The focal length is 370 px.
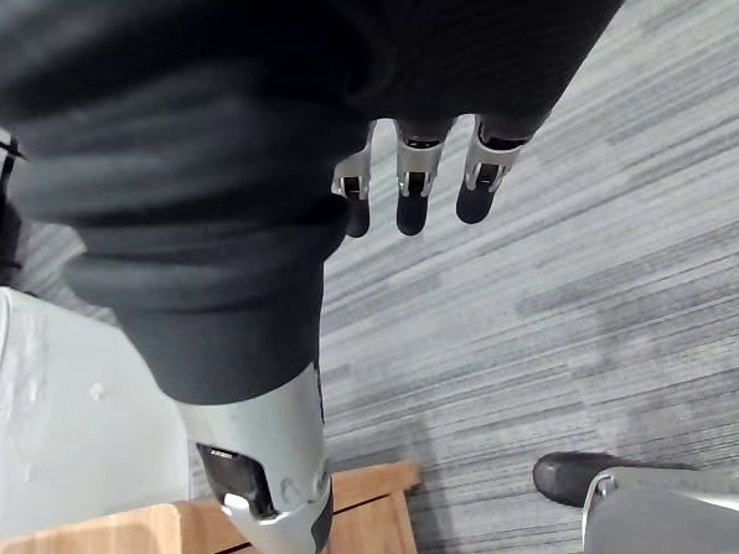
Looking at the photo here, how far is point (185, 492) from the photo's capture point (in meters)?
0.79

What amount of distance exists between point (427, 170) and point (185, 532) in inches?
10.92

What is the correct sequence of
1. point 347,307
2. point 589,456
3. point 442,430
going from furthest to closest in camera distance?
point 347,307, point 442,430, point 589,456

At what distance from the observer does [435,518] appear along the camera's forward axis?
0.53m

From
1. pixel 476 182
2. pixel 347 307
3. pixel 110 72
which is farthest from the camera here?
pixel 347 307

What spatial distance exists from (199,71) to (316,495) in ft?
0.26

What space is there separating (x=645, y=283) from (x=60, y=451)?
96.3 centimetres

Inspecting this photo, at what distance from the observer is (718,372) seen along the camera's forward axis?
0.46 metres

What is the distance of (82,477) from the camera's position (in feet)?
2.04

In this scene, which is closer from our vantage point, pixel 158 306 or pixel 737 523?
pixel 158 306

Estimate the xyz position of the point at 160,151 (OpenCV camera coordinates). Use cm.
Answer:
(-2.4, -1.4, 4.2)

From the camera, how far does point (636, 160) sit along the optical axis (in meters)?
0.58

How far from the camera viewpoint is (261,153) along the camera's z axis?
0.145 ft

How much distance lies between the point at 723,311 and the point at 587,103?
0.38 m

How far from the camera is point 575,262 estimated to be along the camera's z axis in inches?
22.42

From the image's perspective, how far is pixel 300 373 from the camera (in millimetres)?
65

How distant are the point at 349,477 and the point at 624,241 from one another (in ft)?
1.65

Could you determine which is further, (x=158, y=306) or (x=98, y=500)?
(x=98, y=500)

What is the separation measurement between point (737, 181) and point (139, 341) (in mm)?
715

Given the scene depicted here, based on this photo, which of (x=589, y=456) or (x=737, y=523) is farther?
(x=589, y=456)

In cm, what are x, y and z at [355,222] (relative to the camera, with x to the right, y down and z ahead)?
(-0.6, -2.4, 16.7)

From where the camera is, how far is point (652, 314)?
19.97 inches

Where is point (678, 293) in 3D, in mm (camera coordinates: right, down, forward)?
(409, 22, 503)
